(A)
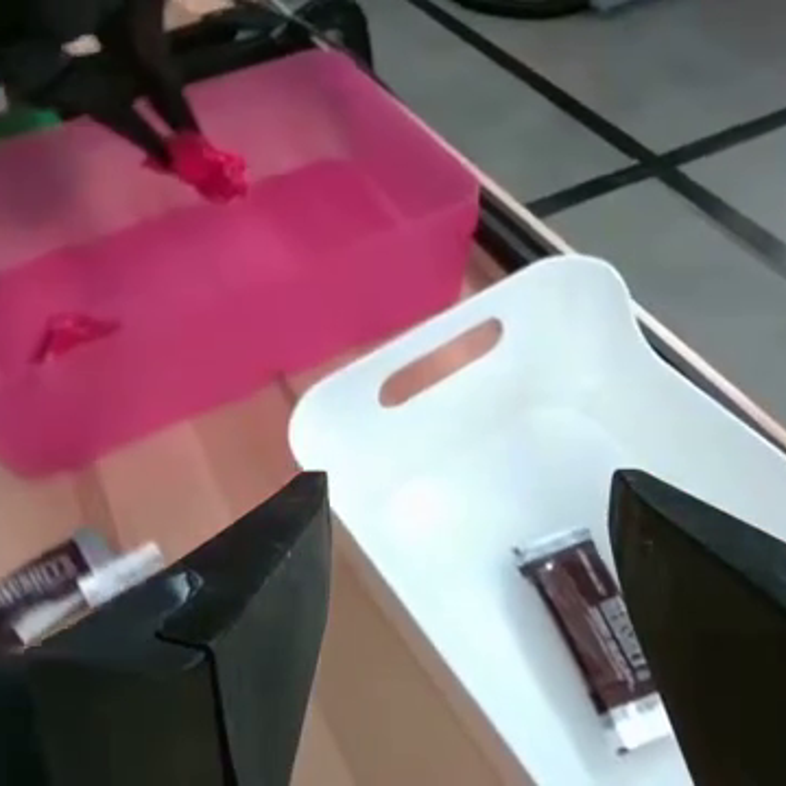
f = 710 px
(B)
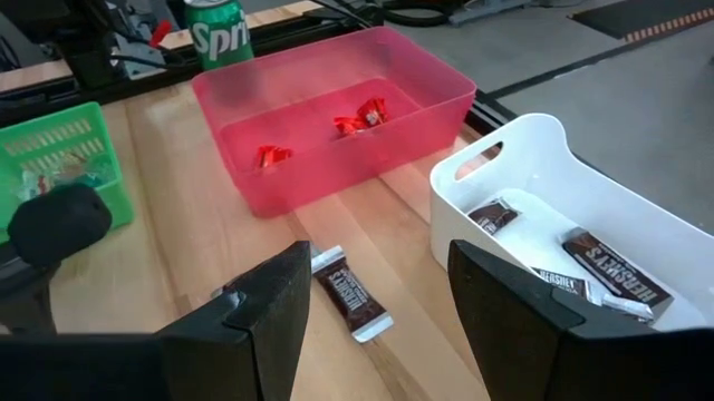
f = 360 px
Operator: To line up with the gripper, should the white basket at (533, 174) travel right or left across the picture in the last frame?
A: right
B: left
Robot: B
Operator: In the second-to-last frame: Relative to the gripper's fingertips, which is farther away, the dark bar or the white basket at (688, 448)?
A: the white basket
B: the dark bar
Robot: A
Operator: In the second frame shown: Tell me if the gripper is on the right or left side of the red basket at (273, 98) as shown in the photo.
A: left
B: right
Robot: B
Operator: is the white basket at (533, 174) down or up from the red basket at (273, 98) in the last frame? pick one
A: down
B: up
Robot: A
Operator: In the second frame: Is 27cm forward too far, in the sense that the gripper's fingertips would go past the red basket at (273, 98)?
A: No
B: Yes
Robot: A
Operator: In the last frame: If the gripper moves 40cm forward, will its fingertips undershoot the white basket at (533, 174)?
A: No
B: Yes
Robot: A
